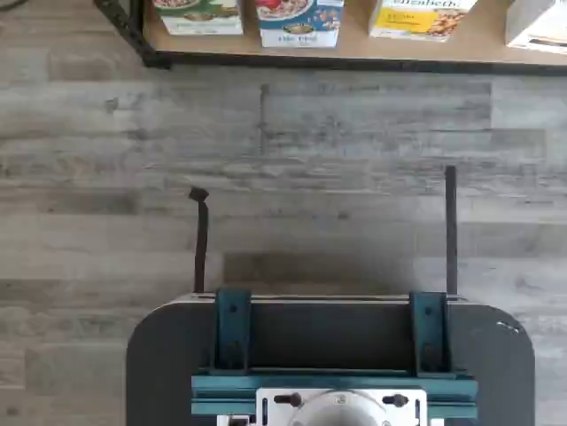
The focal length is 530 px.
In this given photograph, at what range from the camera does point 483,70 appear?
0.956 metres

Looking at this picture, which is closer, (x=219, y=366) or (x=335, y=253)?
(x=219, y=366)

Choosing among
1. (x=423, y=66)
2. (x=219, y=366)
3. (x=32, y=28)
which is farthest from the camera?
(x=32, y=28)

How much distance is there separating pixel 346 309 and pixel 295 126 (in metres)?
0.437

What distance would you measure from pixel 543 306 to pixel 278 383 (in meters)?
0.603

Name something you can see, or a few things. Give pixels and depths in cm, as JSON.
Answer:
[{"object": "dark mount", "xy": [330, 356], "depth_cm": 66.8}]

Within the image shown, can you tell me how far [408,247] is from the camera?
98.5 cm

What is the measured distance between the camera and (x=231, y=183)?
0.995m

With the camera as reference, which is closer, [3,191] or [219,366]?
[219,366]

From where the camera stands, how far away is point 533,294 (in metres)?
0.979

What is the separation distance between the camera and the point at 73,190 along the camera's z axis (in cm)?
100.4

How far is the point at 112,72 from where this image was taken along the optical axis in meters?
1.006

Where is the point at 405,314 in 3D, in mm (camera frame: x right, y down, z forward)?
(142, 114, 666)

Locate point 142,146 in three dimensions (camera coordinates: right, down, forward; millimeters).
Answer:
(-278, -142, 1001)

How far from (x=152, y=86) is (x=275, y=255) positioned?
389mm

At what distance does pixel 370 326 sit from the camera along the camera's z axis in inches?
26.28

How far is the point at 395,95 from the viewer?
991mm

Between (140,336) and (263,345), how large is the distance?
0.156 meters
